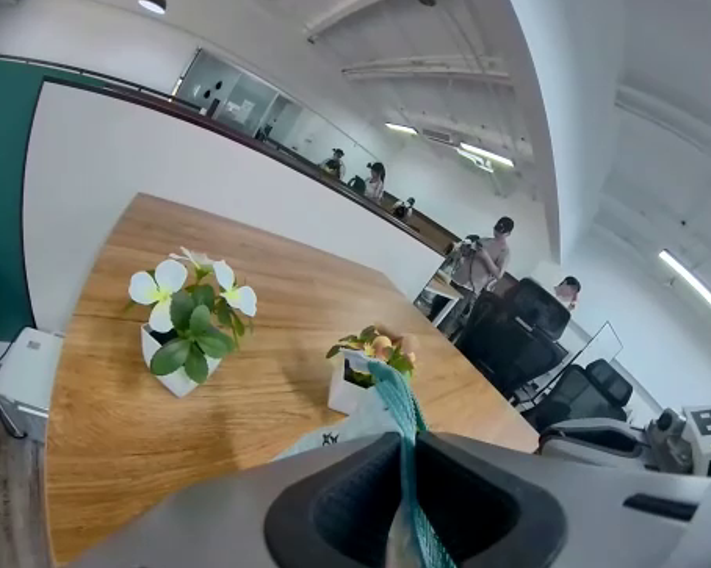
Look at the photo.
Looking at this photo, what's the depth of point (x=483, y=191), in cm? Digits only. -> 436.8
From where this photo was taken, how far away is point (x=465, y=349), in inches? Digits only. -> 44.8
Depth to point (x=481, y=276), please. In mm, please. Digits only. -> 2204
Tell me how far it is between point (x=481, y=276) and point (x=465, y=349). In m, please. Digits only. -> 1.350
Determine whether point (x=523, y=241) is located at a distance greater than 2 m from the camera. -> Yes
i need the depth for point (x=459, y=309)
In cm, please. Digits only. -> 228.9
